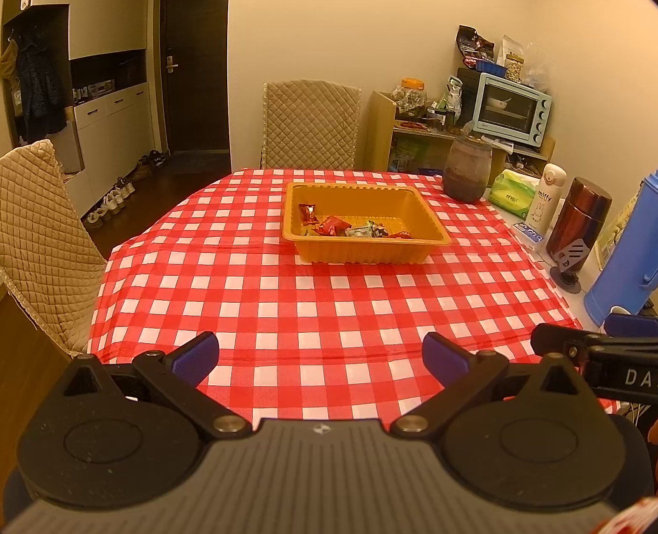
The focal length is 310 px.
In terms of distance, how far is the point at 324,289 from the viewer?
1.579 feet

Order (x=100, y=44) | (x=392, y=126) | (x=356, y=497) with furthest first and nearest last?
(x=100, y=44)
(x=392, y=126)
(x=356, y=497)

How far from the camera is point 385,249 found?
506 mm

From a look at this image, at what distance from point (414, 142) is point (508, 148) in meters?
0.540

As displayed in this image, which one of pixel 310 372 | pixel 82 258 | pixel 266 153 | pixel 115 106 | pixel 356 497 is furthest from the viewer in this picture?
pixel 115 106

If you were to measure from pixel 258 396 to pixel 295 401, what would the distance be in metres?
0.043

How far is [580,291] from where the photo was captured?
0.518 m

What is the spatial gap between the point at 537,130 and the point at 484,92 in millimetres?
384

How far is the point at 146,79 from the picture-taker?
2343mm

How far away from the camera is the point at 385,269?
0.529m

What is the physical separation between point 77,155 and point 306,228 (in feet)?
7.040

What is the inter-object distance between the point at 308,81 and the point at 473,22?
100.6cm

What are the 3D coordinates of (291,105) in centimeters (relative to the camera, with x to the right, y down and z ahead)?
(-16.1, -70.8, 123.5)

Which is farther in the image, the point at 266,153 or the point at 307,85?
the point at 266,153

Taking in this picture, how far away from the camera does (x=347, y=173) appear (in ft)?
2.784

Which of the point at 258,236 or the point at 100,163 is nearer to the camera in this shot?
the point at 258,236

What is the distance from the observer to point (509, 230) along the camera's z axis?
655 mm

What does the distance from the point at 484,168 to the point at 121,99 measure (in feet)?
9.301

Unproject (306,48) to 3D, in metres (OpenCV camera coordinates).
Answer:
(-0.103, -1.071, 1.257)

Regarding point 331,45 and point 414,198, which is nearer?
point 414,198

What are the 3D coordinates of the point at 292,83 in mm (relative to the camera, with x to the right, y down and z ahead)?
(-157, -798, 1184)

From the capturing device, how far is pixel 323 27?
3.918ft

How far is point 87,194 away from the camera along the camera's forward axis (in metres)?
1.796
